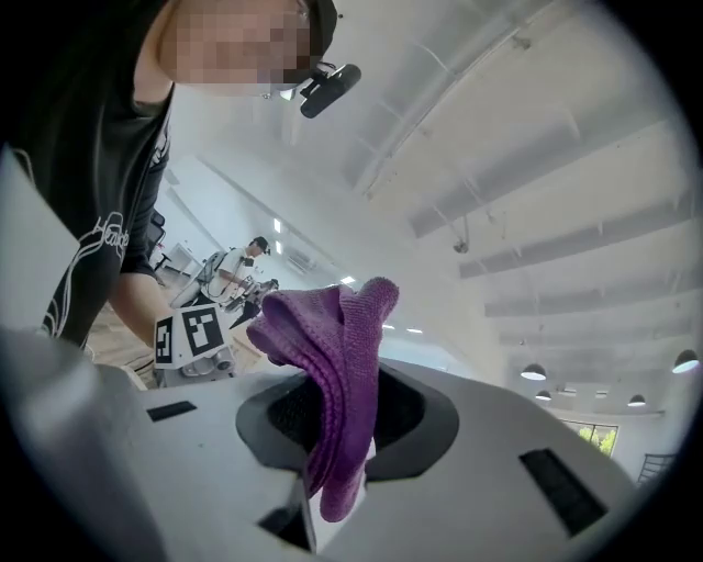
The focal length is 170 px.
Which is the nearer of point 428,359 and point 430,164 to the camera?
point 430,164

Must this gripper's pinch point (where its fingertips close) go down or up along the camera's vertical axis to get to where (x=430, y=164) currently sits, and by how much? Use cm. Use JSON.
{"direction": "up", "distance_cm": 160.1}

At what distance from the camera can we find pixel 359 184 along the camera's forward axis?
2671 mm

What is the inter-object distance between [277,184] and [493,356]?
719.3 centimetres

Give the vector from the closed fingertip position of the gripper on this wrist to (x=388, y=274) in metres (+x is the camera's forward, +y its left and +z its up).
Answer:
(2.789, -0.652, 0.077)

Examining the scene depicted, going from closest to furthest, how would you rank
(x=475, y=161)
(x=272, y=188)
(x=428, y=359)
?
(x=475, y=161) → (x=272, y=188) → (x=428, y=359)

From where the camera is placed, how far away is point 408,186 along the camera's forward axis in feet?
7.765

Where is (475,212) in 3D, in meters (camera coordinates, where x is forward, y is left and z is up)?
(2.139, -1.915, 0.996)

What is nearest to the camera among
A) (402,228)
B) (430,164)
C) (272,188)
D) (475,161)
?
(475,161)

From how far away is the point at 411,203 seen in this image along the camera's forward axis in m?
2.632

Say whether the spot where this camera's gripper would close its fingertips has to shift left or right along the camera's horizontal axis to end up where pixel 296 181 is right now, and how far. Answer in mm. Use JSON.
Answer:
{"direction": "left", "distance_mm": 922}

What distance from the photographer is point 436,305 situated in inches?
127.74

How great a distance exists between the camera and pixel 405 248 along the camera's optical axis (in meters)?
3.093

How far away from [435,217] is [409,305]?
1.651 meters

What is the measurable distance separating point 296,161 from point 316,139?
1.731 feet

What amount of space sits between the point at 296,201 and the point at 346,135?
128.2 centimetres

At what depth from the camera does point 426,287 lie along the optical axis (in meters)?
3.187

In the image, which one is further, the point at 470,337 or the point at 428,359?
the point at 428,359

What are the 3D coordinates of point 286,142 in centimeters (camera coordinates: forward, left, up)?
(235.8, 116.8, 239.0)

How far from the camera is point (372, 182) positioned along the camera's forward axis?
98.70 inches

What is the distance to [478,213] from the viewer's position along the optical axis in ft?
6.988

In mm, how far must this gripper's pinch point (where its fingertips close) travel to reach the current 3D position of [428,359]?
6634

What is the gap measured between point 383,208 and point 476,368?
4.851 meters

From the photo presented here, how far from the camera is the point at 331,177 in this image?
2706mm

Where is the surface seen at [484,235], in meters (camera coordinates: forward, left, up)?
(2.427, -2.350, 0.723)

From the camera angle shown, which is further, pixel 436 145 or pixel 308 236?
pixel 308 236

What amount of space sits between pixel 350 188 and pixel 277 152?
1.501 metres
